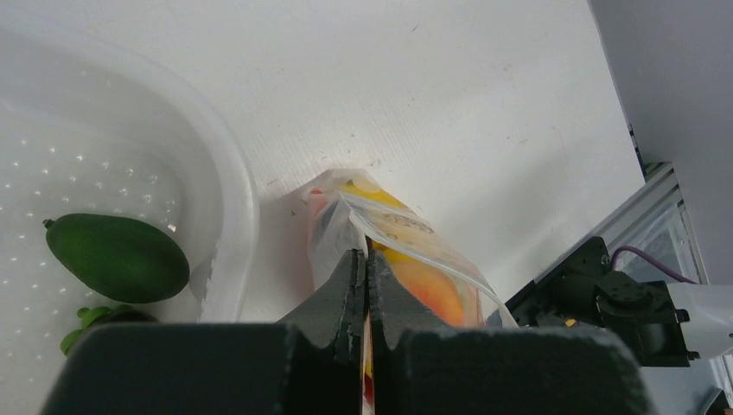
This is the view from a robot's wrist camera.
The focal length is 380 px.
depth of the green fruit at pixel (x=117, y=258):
27 cm
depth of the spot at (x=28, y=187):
29 cm
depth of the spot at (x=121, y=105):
22 cm
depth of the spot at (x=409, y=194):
42 cm
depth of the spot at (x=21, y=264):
29 cm
